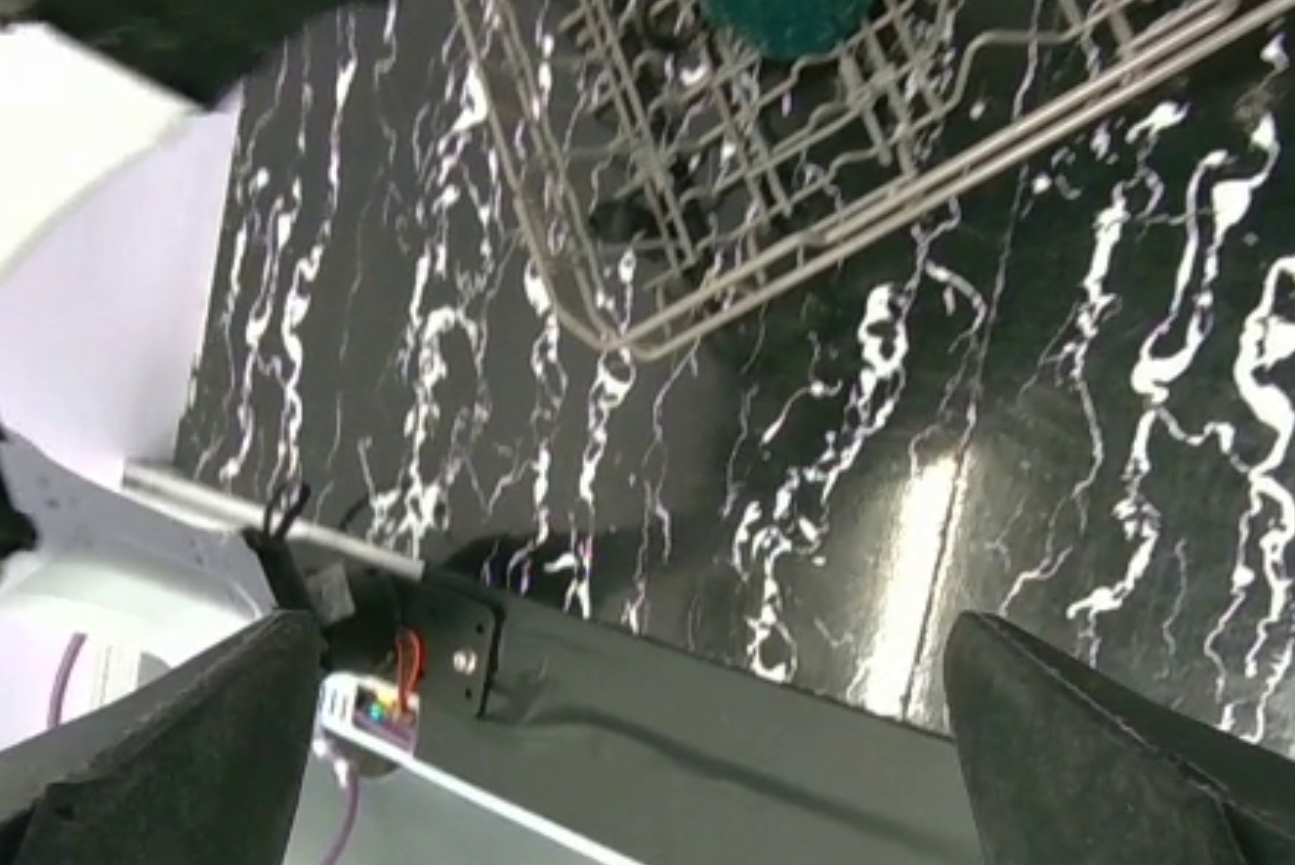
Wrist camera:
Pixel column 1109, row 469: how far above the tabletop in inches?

0 inches

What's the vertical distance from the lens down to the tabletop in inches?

21 inches

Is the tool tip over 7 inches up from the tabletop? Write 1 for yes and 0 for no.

1

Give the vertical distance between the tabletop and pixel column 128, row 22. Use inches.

15 inches

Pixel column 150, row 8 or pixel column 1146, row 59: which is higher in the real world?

Pixel column 150, row 8

